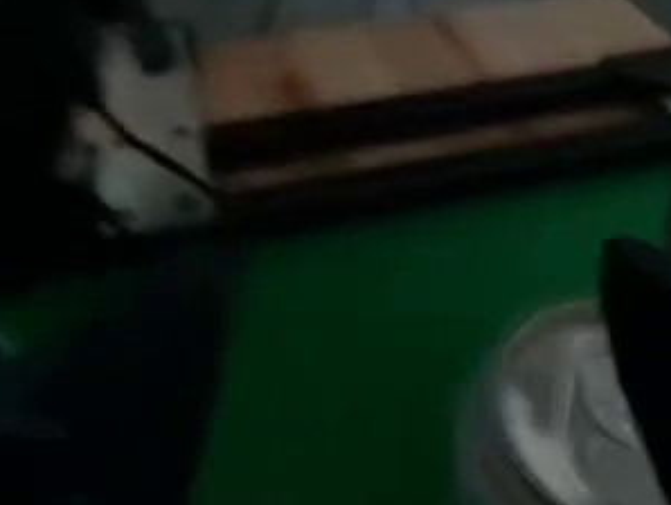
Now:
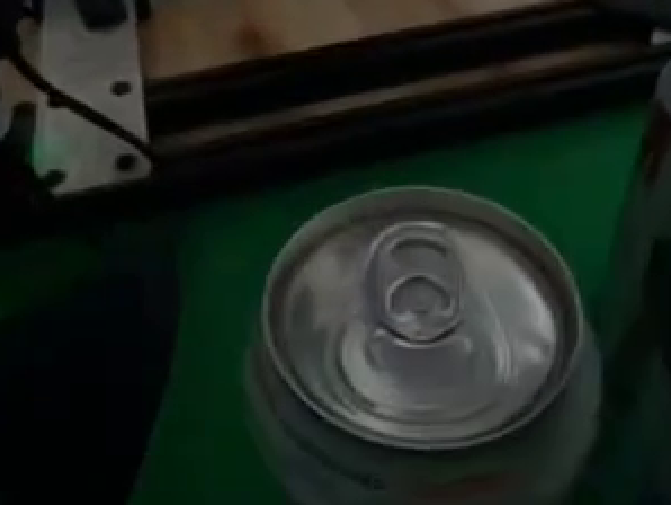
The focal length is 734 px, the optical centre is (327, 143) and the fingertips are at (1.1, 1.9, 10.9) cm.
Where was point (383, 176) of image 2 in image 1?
[426, 225]
